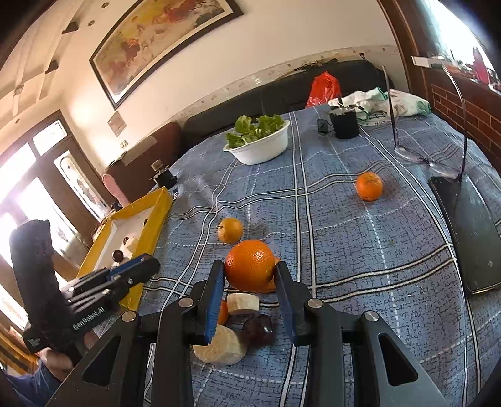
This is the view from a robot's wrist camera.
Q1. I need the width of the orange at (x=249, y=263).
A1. roughly 3.1 centimeters

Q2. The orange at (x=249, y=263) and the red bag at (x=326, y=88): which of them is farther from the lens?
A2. the red bag

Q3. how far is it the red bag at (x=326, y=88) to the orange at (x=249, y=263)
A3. roughly 101.1 centimeters

